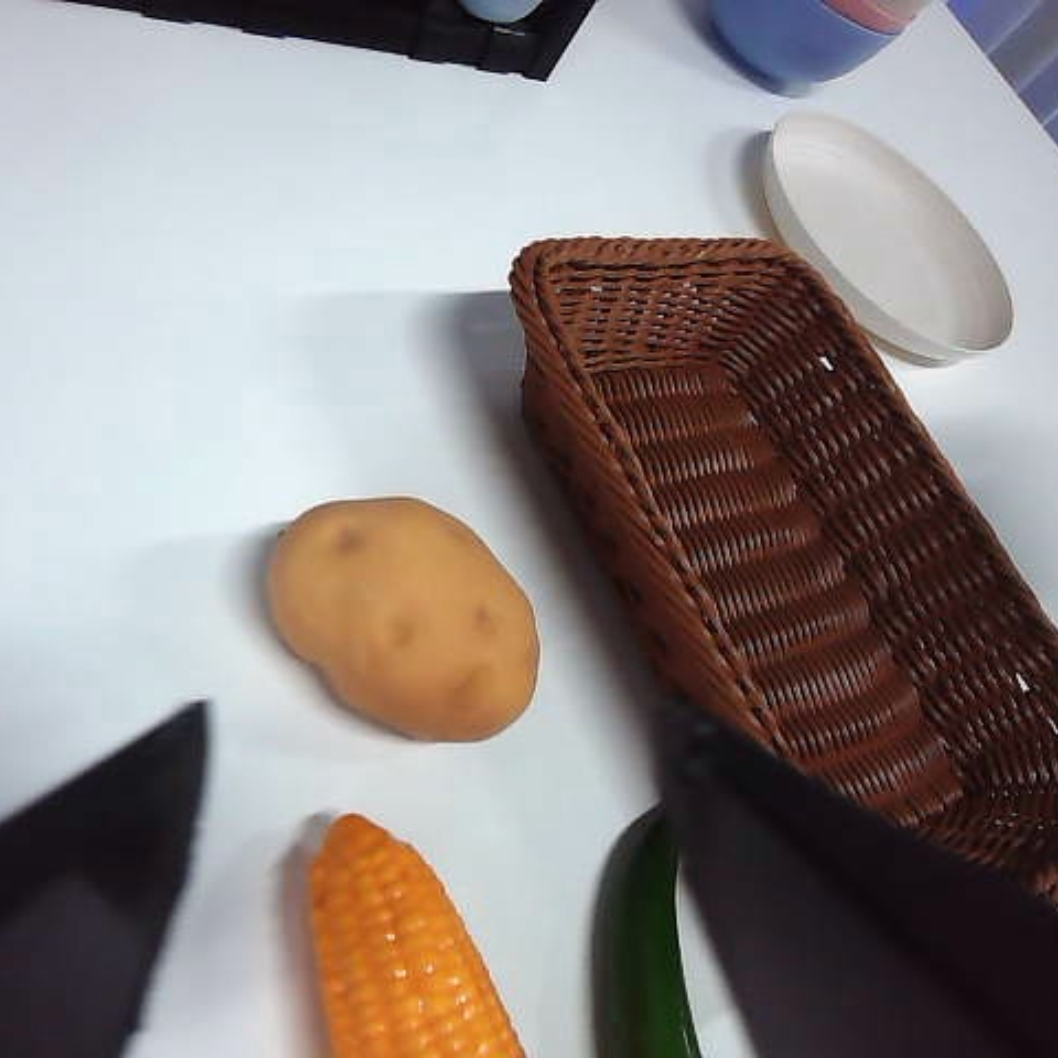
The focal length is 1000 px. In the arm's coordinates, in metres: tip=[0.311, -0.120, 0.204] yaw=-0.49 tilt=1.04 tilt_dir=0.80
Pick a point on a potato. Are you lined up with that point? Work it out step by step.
Potato: pixel (402, 616)
Spot straight below the gripper: (149, 996)
Error right in the image ~ 0.044 m
Error up in the image ~ 0.094 m
Image right, in the arm's axes = (cos(yaw), sin(yaw)) = (cos(-0.49), sin(-0.49)) = (0.882, -0.471)
Image up, in the arm's axes = (-sin(yaw), cos(yaw)) = (0.471, 0.882)
Move = error right * image right + error up * image up = 0.044 * (0.882, -0.471) + 0.094 * (0.471, 0.882) = (0.083, 0.062) m
New position = tip + move = (0.311, -0.120) + (0.083, 0.062) = (0.394, -0.058) m
Distance to move = sqrt(0.083**2 + 0.062**2) = 0.104 m
Lined up (within 0.02 m)? 0.104 >= 0.02, so no
